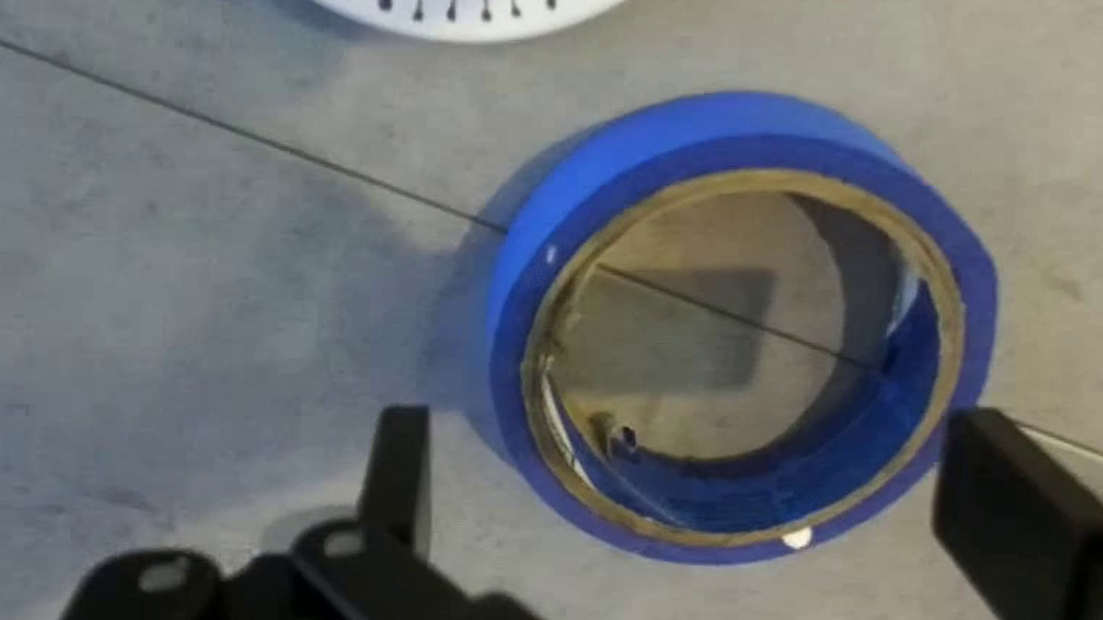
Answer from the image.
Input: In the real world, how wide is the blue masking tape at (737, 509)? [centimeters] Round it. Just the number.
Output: 9
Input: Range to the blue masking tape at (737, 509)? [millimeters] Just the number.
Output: 229
